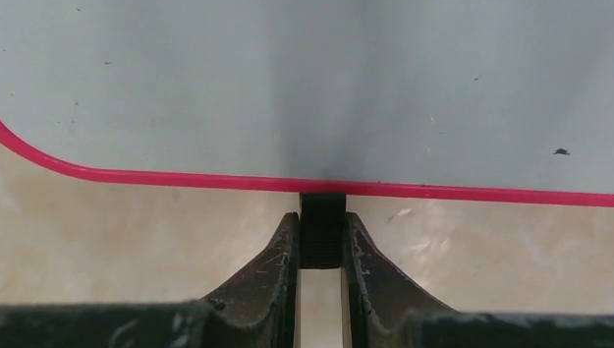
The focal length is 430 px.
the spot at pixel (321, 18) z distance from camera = 9.7 centimeters
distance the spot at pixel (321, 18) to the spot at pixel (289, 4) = 0.8 centimeters
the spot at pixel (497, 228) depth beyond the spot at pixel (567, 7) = 7.0 centimeters
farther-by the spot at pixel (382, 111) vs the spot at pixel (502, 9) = 2.1 centimeters
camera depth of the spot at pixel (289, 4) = 9.5 centimeters
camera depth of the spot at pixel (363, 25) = 9.7 centimeters
